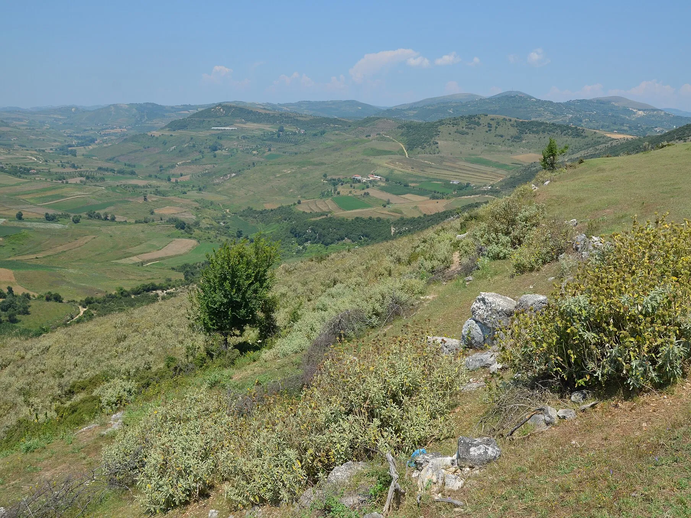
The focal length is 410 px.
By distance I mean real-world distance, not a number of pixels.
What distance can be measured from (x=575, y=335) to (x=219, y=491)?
7.28m

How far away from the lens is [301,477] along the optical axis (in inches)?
267

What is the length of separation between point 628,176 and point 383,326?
19325 millimetres

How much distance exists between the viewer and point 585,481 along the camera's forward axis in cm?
484

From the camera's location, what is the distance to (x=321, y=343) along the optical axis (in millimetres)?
13733

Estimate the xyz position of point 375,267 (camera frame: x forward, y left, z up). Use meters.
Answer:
(24.68, -1.83, -0.51)

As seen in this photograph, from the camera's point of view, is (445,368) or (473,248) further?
(473,248)

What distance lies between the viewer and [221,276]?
18.4m

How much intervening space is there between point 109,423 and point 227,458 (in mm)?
7585

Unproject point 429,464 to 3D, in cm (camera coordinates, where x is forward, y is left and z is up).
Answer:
(607, -125, -307)

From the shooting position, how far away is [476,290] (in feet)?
51.0

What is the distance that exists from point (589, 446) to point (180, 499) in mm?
7231

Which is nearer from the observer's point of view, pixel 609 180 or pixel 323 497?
pixel 323 497

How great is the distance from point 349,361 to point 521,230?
13.7m

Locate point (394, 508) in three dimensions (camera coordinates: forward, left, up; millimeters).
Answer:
(5625, -686, -3435)

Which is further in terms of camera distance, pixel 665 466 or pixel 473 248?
pixel 473 248

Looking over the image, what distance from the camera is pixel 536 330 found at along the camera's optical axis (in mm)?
6792

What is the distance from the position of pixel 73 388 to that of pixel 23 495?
8.60 metres

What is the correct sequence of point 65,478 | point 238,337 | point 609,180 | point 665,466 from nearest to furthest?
point 665,466
point 65,478
point 238,337
point 609,180

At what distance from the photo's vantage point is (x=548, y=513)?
181 inches

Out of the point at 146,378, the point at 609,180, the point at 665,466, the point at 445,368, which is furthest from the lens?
the point at 609,180

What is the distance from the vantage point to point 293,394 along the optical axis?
10.8 m

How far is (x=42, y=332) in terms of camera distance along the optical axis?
4137 centimetres
